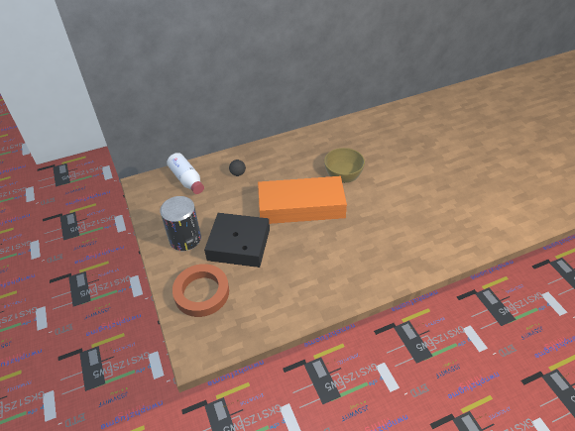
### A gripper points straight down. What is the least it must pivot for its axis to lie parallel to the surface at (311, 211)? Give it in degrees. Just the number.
2

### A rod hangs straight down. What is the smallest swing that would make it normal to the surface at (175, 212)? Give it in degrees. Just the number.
0

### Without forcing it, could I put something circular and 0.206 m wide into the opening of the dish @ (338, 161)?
No

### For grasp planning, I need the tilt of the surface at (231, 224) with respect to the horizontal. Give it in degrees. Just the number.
0

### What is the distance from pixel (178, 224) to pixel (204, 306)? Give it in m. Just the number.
0.185

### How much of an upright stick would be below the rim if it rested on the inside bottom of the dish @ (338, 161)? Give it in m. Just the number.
0.037

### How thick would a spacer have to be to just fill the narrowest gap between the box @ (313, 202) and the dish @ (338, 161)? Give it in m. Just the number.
0.016

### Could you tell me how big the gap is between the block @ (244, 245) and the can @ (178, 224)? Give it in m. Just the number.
0.029

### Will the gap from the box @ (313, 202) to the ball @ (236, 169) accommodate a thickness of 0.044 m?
Yes

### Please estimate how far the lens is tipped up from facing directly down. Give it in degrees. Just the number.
42

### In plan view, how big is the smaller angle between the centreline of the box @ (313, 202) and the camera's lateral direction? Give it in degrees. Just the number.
4

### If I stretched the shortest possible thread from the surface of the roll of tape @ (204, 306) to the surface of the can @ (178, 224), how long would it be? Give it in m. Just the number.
0.062

